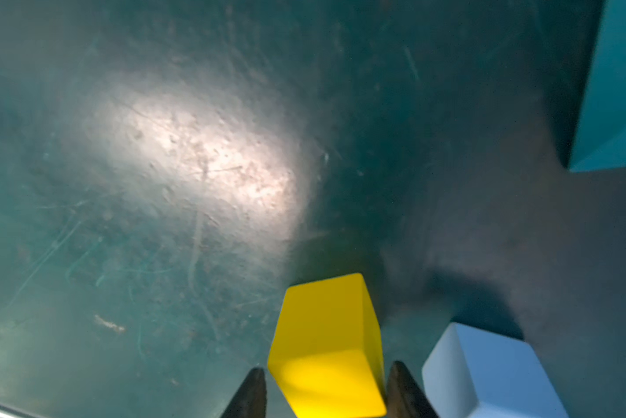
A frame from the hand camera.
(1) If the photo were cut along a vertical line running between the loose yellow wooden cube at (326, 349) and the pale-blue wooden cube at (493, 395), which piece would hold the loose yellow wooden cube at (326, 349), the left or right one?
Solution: left
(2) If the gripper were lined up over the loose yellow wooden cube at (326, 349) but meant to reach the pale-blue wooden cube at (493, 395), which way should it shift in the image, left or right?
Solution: right
